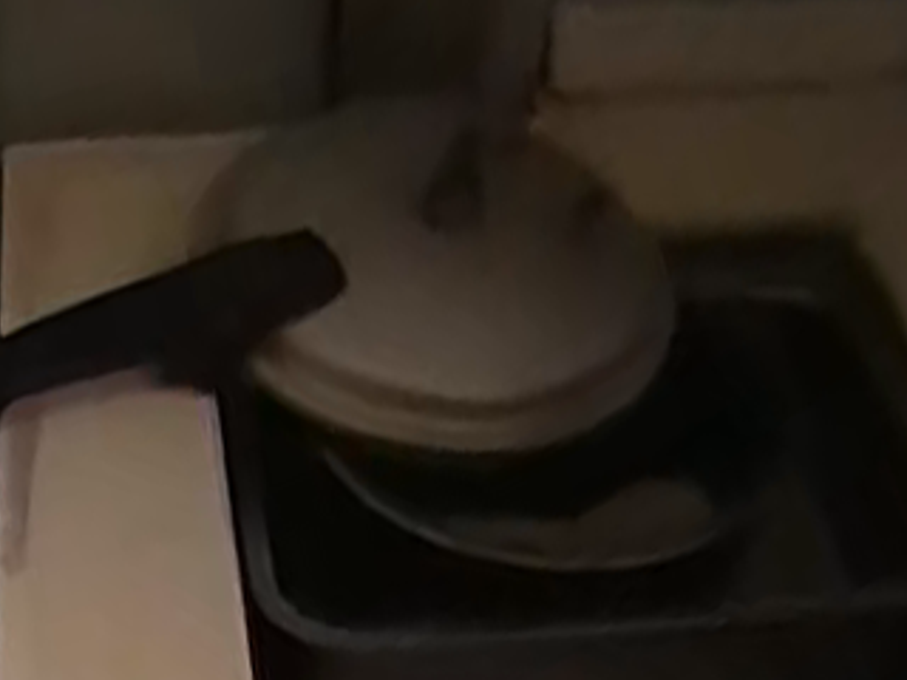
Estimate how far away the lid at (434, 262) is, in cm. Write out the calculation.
Edges: (192, 244), (659, 244)
True span ≈ 23.2 cm
Span in pixels = 659 - 192 = 467 px
Focal length ≈ 1760 px
Distance = focal length × true span / span in pixels = 1760 × 23.2 / 467 = 87.4 cm
